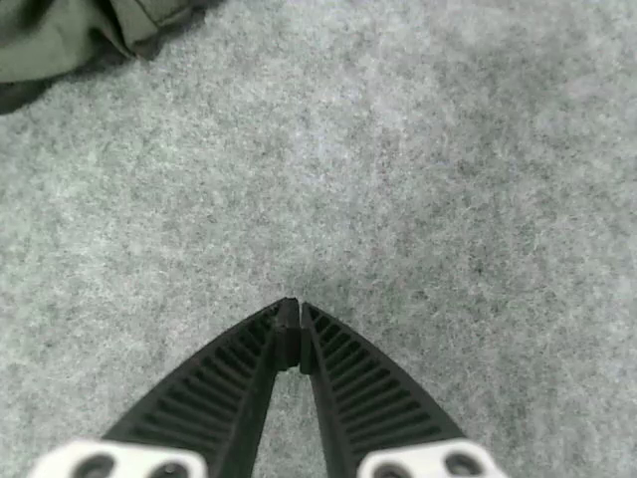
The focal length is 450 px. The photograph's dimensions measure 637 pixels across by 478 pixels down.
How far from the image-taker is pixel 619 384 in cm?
14.0

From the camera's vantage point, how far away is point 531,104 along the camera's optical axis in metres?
0.147

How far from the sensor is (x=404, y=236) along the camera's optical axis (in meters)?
0.142

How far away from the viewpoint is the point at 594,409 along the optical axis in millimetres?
139

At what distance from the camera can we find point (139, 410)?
8.5 centimetres

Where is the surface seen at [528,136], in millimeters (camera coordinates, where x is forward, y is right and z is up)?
(147, 65, 33)

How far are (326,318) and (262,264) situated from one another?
30mm

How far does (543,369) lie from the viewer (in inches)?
5.51

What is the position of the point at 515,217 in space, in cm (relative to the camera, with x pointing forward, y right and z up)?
(14.4, 6.0, 0.7)

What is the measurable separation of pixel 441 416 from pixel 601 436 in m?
0.085

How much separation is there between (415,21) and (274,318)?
10.6 centimetres

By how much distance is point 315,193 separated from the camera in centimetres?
14.2

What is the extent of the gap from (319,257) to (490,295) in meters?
0.055

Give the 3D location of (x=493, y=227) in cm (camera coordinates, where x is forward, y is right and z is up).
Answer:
(14.3, 5.3, 0.4)

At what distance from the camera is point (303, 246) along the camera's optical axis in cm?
14.0

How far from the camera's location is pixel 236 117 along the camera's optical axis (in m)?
0.143

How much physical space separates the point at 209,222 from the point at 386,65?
76 millimetres

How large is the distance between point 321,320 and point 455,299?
0.150ft
